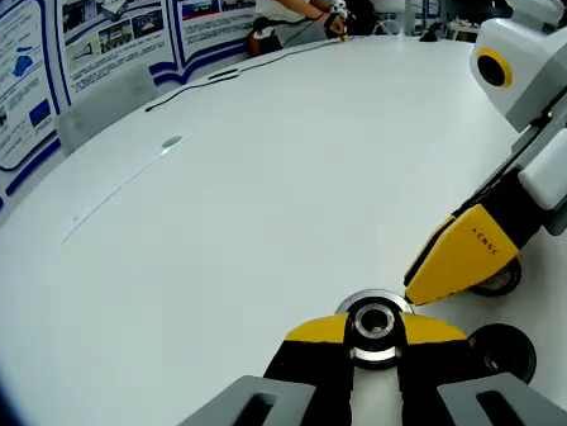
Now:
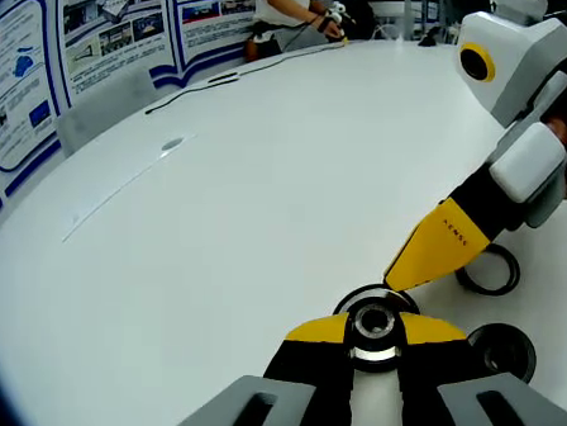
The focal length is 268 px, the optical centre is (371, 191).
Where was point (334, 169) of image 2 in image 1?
[335, 166]
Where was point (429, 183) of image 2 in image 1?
[430, 181]
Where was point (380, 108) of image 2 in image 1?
[381, 104]
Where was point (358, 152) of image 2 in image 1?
[359, 150]
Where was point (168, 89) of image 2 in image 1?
[169, 86]
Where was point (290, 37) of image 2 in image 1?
[291, 33]
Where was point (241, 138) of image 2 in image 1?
[241, 136]
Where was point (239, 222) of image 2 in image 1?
[240, 221]
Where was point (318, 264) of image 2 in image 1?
[318, 263]
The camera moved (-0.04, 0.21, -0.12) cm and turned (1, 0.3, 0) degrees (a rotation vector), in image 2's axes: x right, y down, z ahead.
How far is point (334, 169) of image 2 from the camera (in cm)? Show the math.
Same point in image 1: (335, 166)
Lens distortion: small
With the camera's turn undone = (335, 166) rotated by (-1, -0.3, 0) degrees = (334, 171)
Shift in y = 171 - 169 = 2 px, too small to triangulate
Depth by eye ≈ 26.7 cm
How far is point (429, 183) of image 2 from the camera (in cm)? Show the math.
Same point in image 1: (430, 181)
Lens distortion: small
With the camera's turn undone = (430, 181) rotated by (-1, -0.3, 0) degrees = (429, 186)
Shift in y = 186 - 183 = 3 px, too small to triangulate
Depth by eye ≈ 24.4 cm
